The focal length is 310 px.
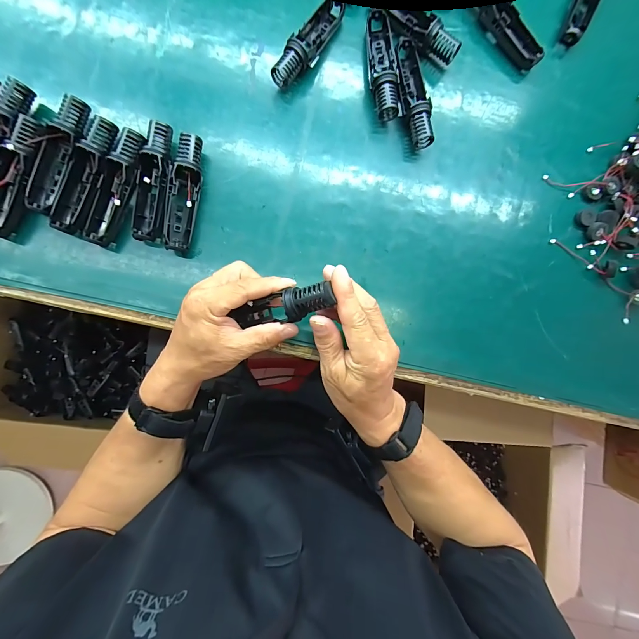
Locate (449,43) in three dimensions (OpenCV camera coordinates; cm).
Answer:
(14.7, -31.3, 35.0)

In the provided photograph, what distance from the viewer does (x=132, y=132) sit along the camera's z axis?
0.318 meters

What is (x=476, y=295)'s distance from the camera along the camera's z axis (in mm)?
364

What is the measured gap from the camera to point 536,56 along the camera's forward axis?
367mm

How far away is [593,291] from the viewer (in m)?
0.375

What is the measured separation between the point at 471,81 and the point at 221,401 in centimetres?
47.9

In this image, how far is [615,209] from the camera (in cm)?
37.2

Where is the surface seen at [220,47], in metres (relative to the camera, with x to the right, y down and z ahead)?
(-0.114, -0.314, 0.356)

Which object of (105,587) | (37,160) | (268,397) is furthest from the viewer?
(268,397)

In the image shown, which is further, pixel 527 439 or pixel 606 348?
pixel 527 439

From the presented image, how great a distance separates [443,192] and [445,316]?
148 mm

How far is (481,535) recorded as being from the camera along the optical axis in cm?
30.3

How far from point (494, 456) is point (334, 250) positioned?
1.008m

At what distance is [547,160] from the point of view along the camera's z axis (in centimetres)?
38.2

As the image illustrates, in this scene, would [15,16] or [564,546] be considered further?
[564,546]

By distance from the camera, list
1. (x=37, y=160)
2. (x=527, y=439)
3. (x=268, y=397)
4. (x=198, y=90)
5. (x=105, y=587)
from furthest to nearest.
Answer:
(x=527, y=439)
(x=268, y=397)
(x=198, y=90)
(x=37, y=160)
(x=105, y=587)

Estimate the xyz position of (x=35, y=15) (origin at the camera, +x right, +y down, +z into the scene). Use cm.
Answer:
(-31.9, -34.0, 34.6)

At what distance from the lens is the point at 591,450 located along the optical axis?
37.49 inches

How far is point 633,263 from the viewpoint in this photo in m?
0.370

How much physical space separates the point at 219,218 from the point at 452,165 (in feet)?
0.929

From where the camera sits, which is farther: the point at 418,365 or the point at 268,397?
the point at 268,397

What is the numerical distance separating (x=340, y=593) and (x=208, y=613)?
85 millimetres

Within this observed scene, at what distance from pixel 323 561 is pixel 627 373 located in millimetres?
417
